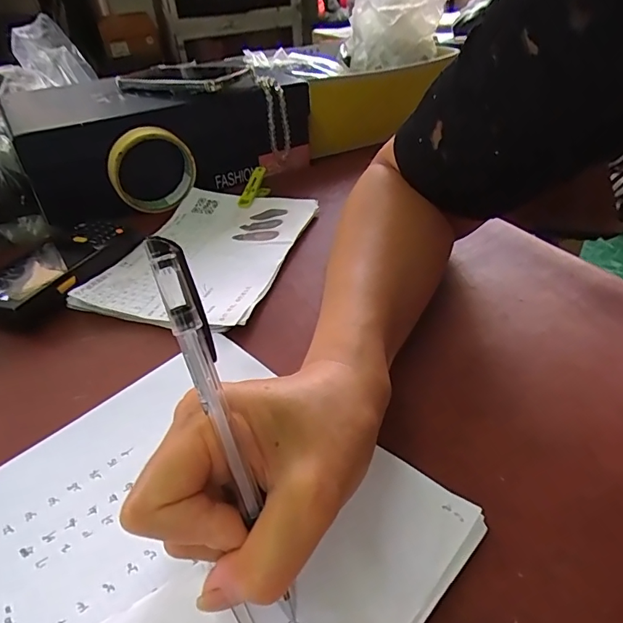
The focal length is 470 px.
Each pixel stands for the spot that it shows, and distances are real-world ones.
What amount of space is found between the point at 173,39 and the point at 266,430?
93.68 inches

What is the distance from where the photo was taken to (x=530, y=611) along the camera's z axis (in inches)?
7.65

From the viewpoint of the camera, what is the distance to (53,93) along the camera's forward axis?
57.2 centimetres

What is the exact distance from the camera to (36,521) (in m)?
0.233

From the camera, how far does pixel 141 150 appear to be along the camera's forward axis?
470mm

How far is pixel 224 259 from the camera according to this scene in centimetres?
41.7

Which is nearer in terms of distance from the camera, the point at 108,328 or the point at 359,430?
the point at 359,430

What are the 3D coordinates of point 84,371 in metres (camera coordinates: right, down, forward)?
(-0.160, 0.042, 0.328)

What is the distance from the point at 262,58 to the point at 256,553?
711 mm

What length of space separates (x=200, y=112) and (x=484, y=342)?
38.0 centimetres

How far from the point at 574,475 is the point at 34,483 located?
283mm

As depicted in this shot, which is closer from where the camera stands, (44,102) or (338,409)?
(338,409)

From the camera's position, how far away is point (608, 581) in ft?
0.661

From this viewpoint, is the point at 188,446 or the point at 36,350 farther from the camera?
the point at 36,350

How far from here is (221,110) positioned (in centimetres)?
51.0

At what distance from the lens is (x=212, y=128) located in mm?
503

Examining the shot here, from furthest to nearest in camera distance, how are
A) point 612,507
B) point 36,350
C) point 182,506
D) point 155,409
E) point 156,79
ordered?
1. point 156,79
2. point 36,350
3. point 155,409
4. point 612,507
5. point 182,506

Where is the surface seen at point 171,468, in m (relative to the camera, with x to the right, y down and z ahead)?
(-0.049, 0.055, 0.163)

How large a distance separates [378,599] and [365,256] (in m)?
0.194

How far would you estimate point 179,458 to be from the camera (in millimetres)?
165

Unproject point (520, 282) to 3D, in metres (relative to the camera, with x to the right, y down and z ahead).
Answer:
(0.164, -0.023, 0.366)

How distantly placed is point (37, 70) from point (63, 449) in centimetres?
61.8

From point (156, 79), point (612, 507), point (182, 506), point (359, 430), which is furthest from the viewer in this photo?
point (156, 79)
